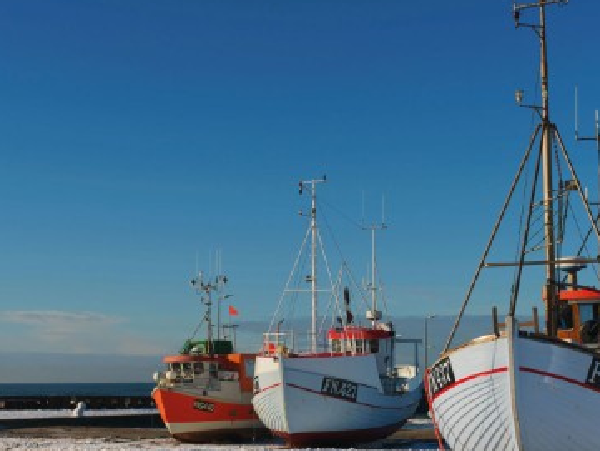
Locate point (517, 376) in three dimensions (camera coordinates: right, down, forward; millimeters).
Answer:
(3455, 2403, 13406)

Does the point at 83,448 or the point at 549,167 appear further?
the point at 83,448

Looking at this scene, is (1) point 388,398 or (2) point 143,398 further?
(2) point 143,398

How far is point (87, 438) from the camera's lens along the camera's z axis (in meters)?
34.9

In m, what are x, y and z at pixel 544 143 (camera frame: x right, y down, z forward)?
(5.09, -1.70, 17.70)

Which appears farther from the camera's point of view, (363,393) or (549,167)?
(363,393)

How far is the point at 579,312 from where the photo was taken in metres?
19.1

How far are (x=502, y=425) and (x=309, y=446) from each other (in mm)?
16475

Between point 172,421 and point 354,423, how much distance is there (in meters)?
7.51

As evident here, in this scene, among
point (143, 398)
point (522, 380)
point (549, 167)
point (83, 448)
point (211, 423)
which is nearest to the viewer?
point (522, 380)

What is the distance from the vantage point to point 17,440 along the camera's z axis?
33385 millimetres

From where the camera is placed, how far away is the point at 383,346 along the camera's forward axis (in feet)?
108

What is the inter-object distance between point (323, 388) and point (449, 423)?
14.0 metres

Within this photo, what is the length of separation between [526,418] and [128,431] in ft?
95.5

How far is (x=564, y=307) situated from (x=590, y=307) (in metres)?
0.59

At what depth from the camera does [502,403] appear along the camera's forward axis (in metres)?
13.7

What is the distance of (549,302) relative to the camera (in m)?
17.4

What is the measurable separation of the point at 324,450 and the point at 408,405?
5867 mm

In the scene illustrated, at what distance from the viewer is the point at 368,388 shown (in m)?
29.7

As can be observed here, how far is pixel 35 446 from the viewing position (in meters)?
28.5

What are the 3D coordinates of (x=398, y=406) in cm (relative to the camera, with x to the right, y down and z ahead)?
(365, 674, 3166)

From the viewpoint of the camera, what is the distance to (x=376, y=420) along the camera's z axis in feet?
99.2

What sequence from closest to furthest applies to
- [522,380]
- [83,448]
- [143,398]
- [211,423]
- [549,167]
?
[522,380]
[549,167]
[83,448]
[211,423]
[143,398]
